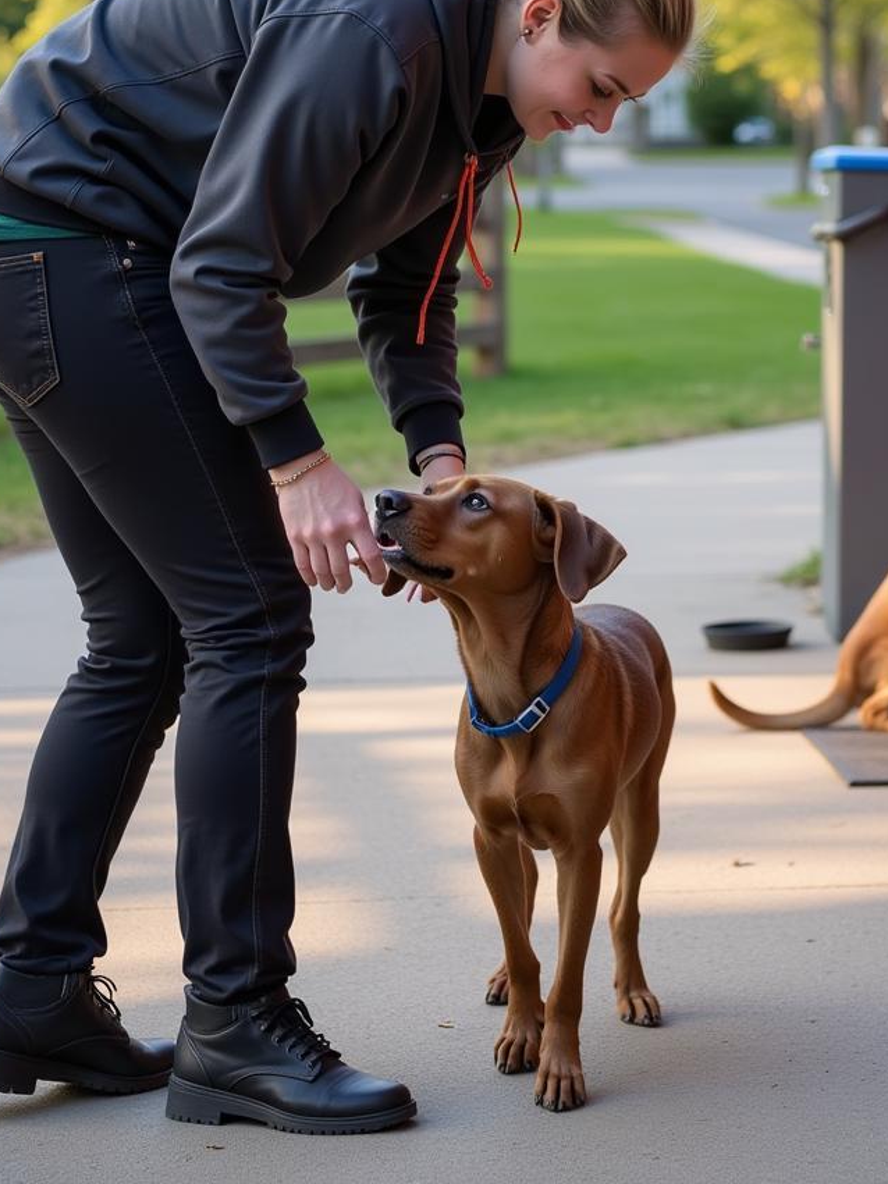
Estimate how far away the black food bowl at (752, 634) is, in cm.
660.2
